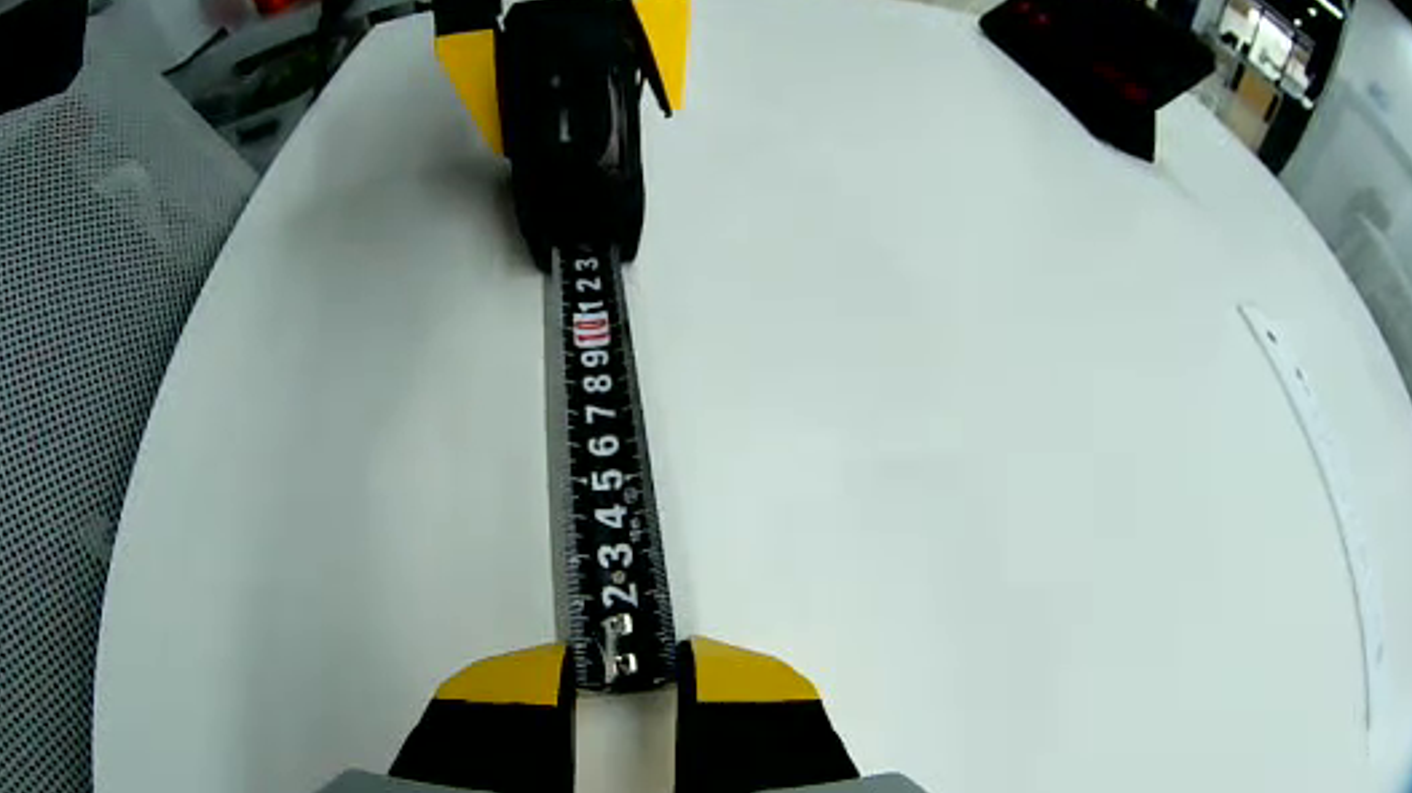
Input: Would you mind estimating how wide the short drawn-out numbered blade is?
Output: around 0.022 metres
